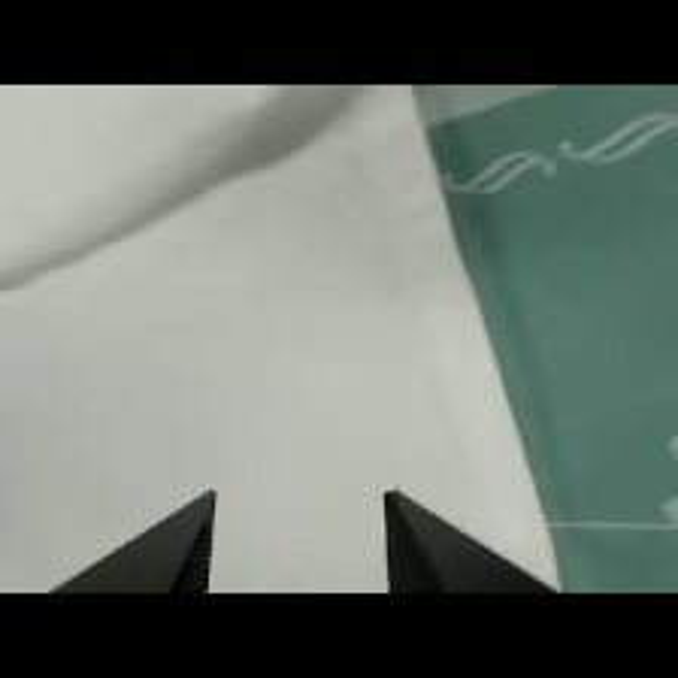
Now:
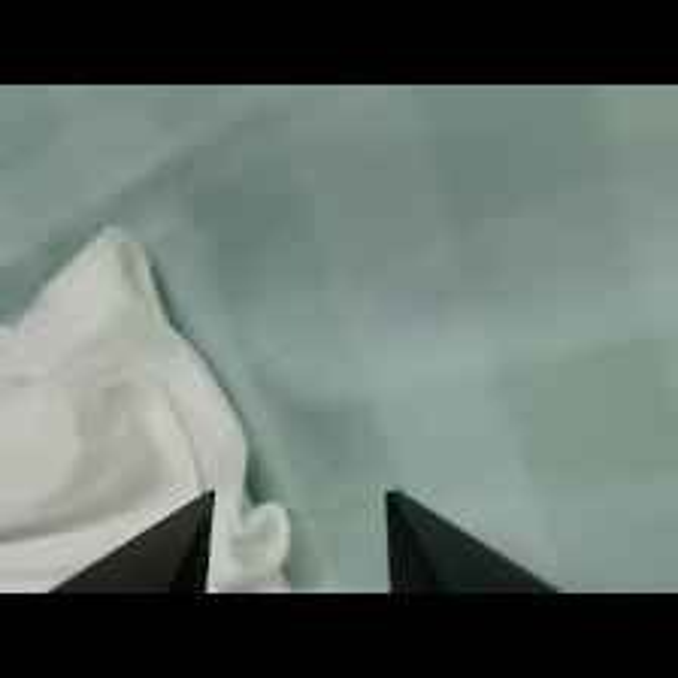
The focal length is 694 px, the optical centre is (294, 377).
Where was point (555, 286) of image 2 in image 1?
out of view
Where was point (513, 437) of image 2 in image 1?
out of view
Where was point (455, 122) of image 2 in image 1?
out of view
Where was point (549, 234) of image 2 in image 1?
out of view
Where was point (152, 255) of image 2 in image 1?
out of view
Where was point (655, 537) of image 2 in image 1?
out of view
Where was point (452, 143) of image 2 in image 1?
out of view
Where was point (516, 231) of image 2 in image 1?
out of view
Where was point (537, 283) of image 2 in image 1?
out of view
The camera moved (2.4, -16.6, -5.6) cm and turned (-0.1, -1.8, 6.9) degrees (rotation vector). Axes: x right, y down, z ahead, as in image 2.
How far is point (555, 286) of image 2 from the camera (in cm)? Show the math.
Same point in image 1: out of view, so can't triangulate
Depth by eye ≈ 18.1 cm
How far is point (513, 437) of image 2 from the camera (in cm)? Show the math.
Same point in image 1: out of view, so can't triangulate
Depth by eye ≈ 20.4 cm
